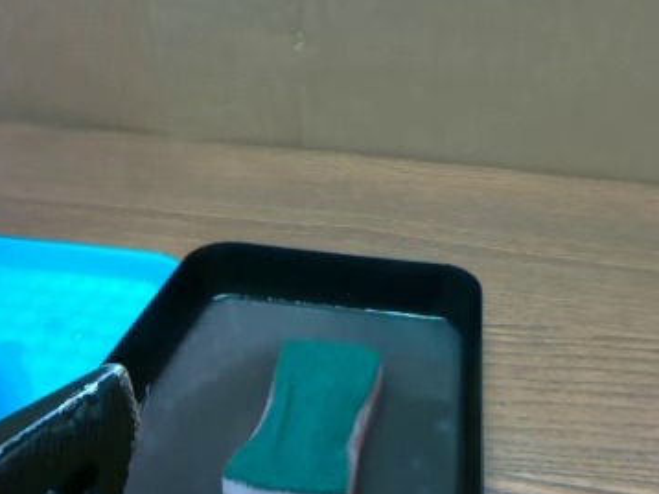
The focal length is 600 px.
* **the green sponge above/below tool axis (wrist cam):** 5.8 inches down
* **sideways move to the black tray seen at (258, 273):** 4.2 inches left
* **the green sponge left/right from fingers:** 2.1 inches left
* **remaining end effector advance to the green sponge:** 4.5 inches
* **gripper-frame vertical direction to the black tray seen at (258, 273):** down
